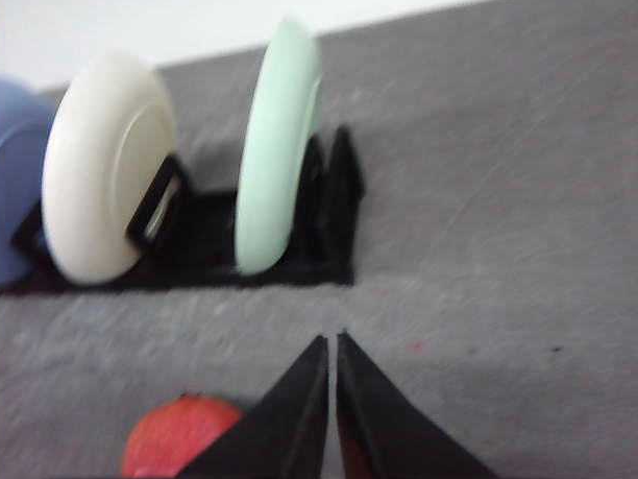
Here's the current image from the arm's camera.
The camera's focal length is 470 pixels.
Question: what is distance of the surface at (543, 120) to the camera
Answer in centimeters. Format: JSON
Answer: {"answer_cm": 44.5}

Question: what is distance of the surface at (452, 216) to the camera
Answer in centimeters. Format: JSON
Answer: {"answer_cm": 40.0}

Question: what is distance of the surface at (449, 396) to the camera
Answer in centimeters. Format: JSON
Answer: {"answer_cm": 30.4}

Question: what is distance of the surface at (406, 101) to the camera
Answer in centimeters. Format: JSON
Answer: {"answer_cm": 52.6}

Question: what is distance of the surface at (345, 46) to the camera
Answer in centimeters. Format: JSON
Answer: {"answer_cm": 65.1}

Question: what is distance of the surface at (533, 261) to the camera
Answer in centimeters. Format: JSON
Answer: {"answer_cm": 35.0}

